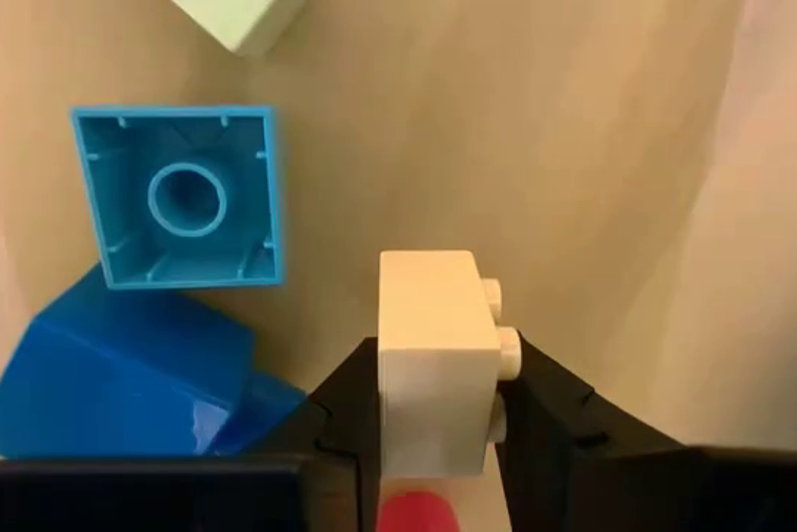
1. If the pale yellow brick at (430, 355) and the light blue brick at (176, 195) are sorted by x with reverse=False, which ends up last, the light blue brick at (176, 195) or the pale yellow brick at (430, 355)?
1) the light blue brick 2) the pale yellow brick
2) the pale yellow brick
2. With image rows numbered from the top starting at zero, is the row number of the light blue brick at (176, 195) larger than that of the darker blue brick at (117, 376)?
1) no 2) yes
1) no
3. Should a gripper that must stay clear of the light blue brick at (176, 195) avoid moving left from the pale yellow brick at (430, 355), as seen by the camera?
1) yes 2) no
1) yes
